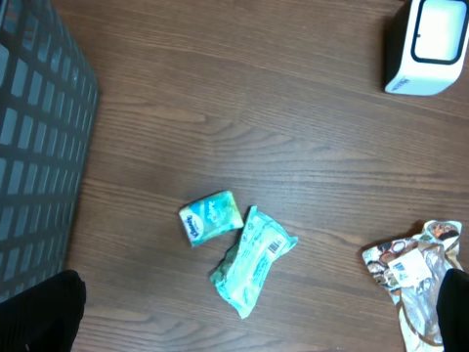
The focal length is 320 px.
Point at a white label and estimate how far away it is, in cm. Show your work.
Position in the image: (409, 268)
Edges: (395, 277), (426, 261)
Apparent span = sqrt((426 - 395)^2 + (277 - 261)^2) = 35 px
True span: about 5.0 cm
Depth = focal length * true span / apparent span = 320 * 5.0 / 35 = 45.7 cm
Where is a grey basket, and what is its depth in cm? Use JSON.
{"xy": [14, 133], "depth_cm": 24.8}
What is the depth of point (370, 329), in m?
0.458
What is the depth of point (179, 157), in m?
0.445
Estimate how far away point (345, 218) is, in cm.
46.4
